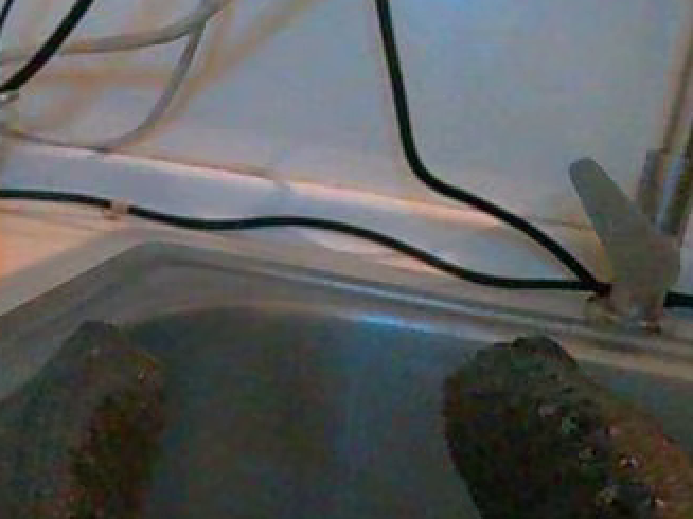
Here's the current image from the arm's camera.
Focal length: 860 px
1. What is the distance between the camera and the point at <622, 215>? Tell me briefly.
Estimated at 0.401 metres.
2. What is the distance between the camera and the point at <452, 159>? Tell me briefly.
Estimated at 0.490 metres.
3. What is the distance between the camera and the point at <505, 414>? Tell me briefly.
Estimated at 0.093 metres.
